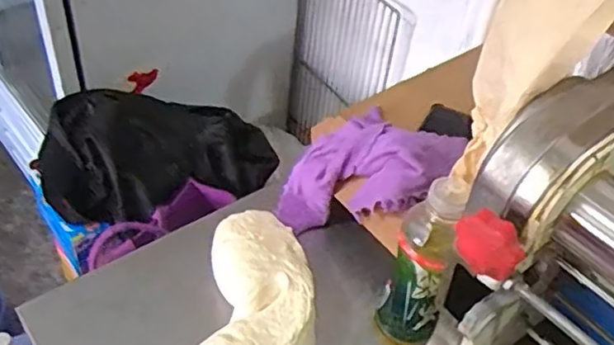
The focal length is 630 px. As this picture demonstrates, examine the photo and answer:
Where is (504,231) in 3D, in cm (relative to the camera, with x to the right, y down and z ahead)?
(12.1, 3.6, 38.4)

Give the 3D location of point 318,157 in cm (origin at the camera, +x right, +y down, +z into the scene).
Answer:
(1.5, -1.9, 79.9)

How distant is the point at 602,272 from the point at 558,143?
108 millimetres

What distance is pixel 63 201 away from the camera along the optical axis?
3.294ft

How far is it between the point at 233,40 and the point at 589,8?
1.211 m

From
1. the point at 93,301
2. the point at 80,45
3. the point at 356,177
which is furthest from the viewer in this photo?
the point at 80,45

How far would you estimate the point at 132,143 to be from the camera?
1037 millimetres

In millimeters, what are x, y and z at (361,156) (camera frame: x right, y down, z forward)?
(66, -20, 764)

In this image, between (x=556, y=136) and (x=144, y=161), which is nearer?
(x=556, y=136)

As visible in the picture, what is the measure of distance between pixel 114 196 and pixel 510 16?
0.763m

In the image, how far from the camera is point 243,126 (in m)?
1.095

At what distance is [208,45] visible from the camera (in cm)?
155.2

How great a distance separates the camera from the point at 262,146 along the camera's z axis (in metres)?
1.091

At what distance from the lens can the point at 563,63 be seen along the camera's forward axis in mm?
439

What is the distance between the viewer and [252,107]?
1.550 m

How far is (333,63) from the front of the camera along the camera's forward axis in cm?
138.6

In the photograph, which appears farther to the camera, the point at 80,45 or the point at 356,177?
the point at 80,45

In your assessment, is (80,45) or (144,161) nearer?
(144,161)

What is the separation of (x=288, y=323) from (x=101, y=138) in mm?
569

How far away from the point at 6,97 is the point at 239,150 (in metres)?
0.845

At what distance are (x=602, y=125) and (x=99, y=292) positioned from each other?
534mm

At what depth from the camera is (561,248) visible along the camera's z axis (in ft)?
1.477

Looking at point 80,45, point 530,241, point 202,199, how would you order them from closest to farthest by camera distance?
point 530,241, point 202,199, point 80,45
